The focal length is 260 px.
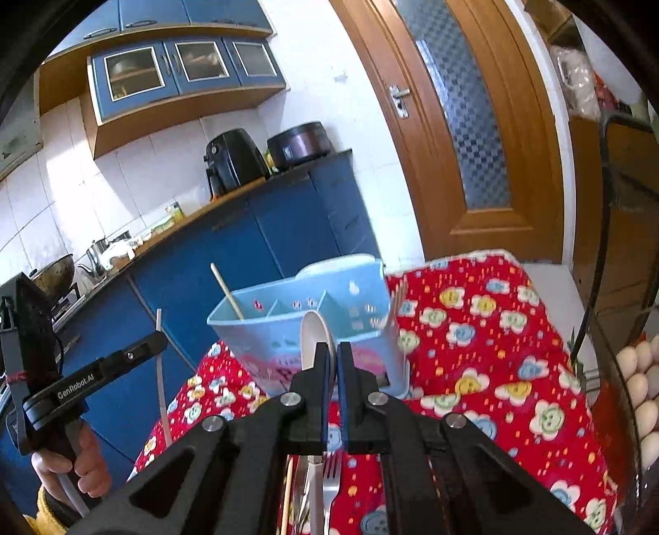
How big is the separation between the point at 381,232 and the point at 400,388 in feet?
4.543

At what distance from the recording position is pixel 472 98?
2.795 ft

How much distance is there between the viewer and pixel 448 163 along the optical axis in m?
1.094

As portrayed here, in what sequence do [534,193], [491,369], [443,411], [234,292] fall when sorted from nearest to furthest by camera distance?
[443,411], [491,369], [234,292], [534,193]

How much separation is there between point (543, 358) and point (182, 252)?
31.49 inches

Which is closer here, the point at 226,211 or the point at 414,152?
the point at 226,211

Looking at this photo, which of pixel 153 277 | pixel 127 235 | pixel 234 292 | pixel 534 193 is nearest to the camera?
pixel 234 292

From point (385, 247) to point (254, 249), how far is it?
0.973 metres

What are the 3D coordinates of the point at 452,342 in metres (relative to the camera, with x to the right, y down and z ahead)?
(0.153, 0.091, 0.278)

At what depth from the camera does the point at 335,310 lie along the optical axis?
260 mm

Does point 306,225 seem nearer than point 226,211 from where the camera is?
No

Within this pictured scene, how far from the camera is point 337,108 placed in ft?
4.022

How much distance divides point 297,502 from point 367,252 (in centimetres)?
140.0

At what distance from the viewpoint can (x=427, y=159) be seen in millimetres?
1141

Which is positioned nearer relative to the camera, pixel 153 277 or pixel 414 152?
pixel 153 277

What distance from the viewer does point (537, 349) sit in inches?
7.98

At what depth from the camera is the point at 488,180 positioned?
1.034m

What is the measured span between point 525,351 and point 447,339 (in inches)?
4.14

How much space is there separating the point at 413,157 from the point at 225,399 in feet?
4.217

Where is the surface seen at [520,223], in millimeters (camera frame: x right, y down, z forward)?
(990, -249, 1036)

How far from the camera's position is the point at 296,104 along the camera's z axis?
131.5cm

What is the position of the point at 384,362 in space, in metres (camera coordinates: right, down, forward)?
(0.051, 0.087, 0.217)

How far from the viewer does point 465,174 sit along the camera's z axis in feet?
3.558
